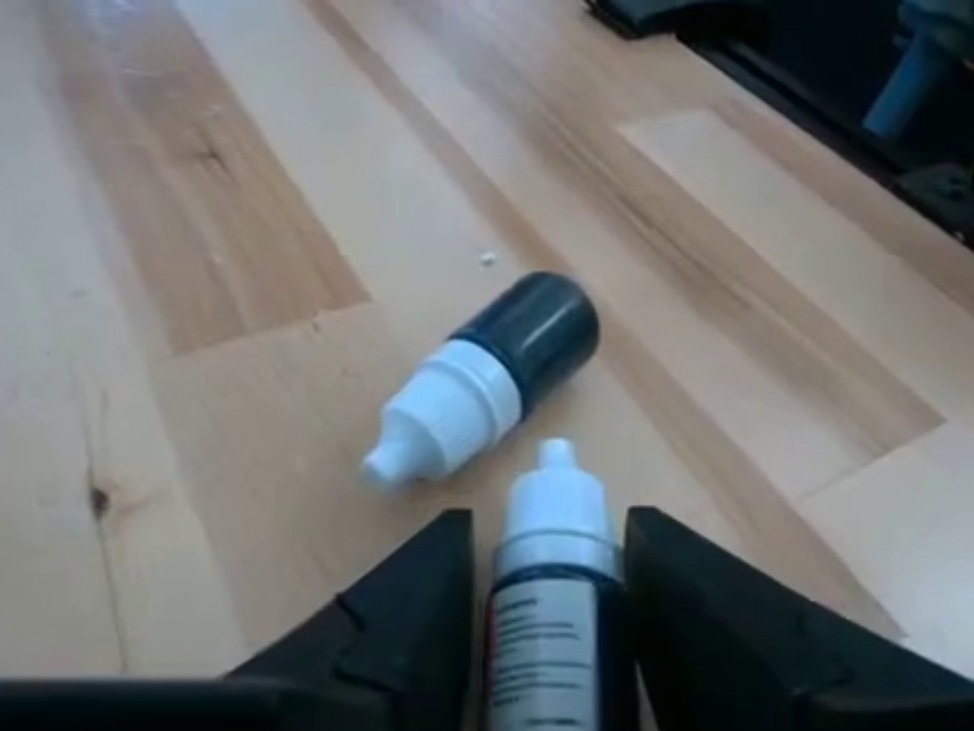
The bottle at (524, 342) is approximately 0.6 in in width.
